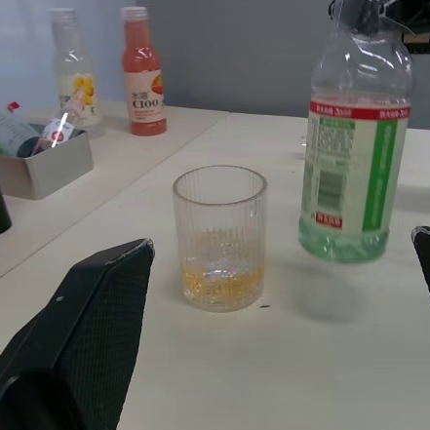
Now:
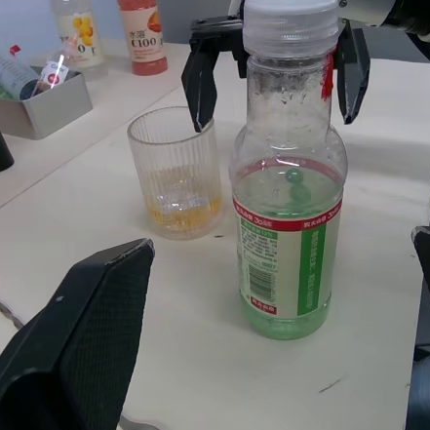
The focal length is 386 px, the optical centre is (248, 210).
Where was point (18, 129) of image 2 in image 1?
[17, 188]
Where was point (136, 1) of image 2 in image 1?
[141, 64]
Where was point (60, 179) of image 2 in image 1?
[69, 244]
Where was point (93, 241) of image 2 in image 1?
hidden
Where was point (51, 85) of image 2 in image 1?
[53, 142]
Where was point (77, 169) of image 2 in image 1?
[86, 232]
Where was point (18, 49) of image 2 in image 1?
[16, 106]
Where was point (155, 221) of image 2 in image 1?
[193, 291]
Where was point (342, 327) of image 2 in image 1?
out of view
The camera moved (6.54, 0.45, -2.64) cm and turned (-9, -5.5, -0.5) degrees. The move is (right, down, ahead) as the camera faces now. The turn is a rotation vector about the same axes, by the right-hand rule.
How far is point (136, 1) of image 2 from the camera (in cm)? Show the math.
Match in image 1: (141, 64)
Lens distortion: small
Without the rotation = (141, 64) rotated by (9, 5.5, 0.5) degrees = (175, -7)
Shift in x = 175 - 136 = 39 px
Pixels from centre = 175 - 248 = -73 px
Depth = (focal length * move right - pixels from centre * move ahead) / shift = (386 * 6.54 - (-73) * (-2.64)) / 39 = (2524.44 - 192.72) / 39 = 2331.72 / 39 = 59.8 cm
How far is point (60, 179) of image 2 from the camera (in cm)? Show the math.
Match in image 1: (69, 244)
Lens distortion: small
Without the rotation = (69, 244) rotated by (9, 5.5, 0.5) degrees = (112, 182)
Shift in x = 112 - 60 = 52 px
Pixels from centre = 112 - 248 = -136 px
Depth = (focal length * move right - pixels from centre * move ahead) / shift = (386 * 6.54 - (-136) * (-2.64)) / 52 = (2524.44 - 359.04) / 52 = 2165.4 / 52 = 41.6 cm
